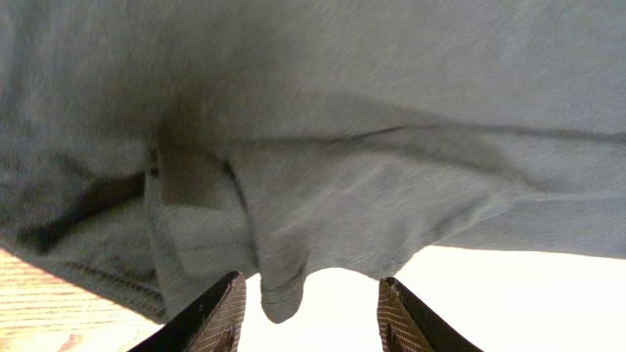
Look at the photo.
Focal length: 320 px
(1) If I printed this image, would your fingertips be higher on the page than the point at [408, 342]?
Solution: Yes.
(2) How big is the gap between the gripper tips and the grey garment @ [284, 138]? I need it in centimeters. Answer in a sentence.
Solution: The distance separating the grey garment from the fingertips is 7.8 centimeters.
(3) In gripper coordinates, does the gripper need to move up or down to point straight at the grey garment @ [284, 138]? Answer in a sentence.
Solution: In the gripper frame, the vertical direction toward the grey garment @ [284, 138] is up.
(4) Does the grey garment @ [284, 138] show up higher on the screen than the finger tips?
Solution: Yes.
